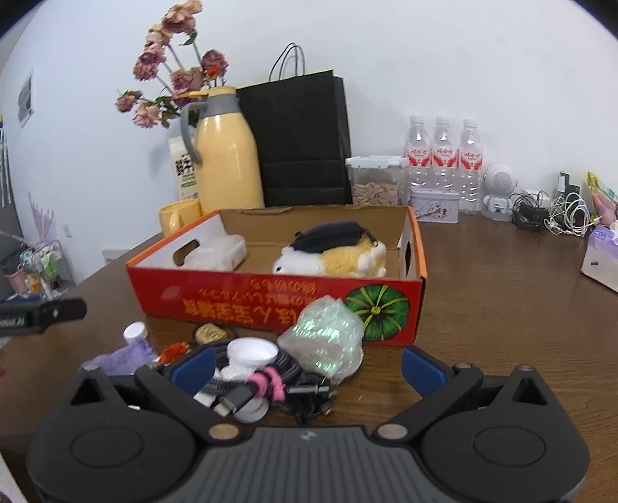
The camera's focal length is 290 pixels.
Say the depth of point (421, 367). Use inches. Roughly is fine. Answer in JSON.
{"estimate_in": 4}
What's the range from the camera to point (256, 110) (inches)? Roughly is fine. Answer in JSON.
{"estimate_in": 23}
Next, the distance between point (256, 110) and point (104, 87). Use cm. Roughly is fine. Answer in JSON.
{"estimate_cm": 83}
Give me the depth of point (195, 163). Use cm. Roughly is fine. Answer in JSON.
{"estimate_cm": 50}
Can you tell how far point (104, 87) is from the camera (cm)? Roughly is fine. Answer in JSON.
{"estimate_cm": 75}
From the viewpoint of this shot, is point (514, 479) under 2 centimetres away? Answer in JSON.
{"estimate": false}
